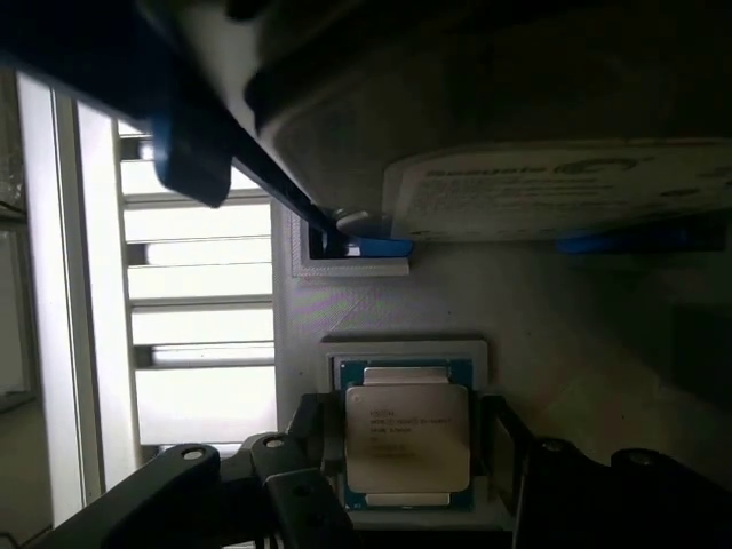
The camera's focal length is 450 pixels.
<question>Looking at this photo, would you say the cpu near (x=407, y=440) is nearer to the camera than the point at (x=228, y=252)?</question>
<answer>yep</answer>
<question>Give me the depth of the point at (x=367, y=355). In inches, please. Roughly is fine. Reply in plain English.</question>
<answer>The point at (x=367, y=355) is at a depth of 6 in.</answer>
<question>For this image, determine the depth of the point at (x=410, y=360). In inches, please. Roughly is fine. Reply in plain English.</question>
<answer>The z-distance from the camera to the point at (x=410, y=360) is 6 in.</answer>
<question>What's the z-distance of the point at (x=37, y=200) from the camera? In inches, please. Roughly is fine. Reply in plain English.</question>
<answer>Relative to the camera, the point at (x=37, y=200) sits at a depth of 7 in.</answer>
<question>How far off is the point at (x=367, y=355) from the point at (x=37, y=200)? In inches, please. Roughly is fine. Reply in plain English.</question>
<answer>From the point at (x=37, y=200) to the point at (x=367, y=355) it is 5 in.</answer>
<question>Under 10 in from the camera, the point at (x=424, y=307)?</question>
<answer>yep</answer>
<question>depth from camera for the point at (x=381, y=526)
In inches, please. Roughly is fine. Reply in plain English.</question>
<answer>Relative to the camera, the point at (x=381, y=526) sits at a depth of 6 in.</answer>
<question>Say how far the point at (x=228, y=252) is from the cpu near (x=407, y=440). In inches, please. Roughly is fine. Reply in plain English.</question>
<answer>Taking depth into account, the point at (x=228, y=252) and the cpu near (x=407, y=440) are 4 in apart.</answer>
